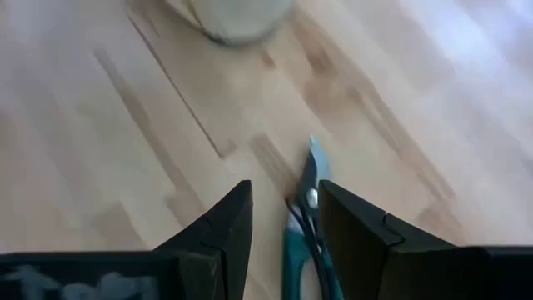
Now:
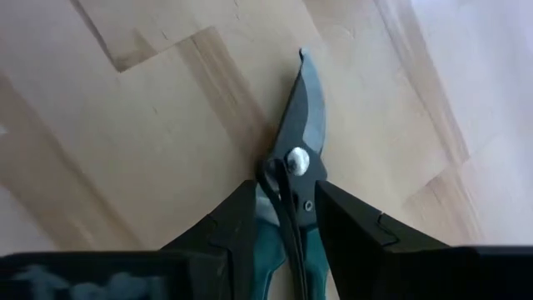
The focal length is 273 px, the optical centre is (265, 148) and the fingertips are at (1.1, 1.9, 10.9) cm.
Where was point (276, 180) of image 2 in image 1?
[299, 208]
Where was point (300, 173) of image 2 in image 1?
[315, 204]
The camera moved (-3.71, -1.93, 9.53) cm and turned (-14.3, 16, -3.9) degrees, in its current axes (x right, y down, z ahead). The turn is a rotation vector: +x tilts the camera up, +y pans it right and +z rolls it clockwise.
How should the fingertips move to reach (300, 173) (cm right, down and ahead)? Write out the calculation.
Same point in image 1: (315, 204)
Lens distortion: small
Corrected for the turn = (315, 204) rotated by (14.3, -16, 3.9) degrees = (236, 135)
Parallax in x = 236 - 300 = -64 px
Pixels from centre = 236 - 265 = -29 px
Depth = (focal length · move right - pixels from centre · move ahead) / parallax = (273 · (-3.71) - (-29) · 9.53) / (-64) = (-1012.83 - (-276.37)) / (-64) = -736.46 / (-64) = 11.5 cm
Right of the camera = (x - centre x) · depth / focal length = (300 - 265) · 11.5 / 273 = 1.5 cm
Down from the camera = (y - centre y) · depth / focal length = (173 - 148) · 11.5 / 273 = 1.1 cm
From the fingertips = (right, down, depth) - fingertips = (1.5, 1.1, 11.5) - (1.1, 1.9, 10.9) = (0.4, -0.8, 0.6) cm
Between the fingers? maybe
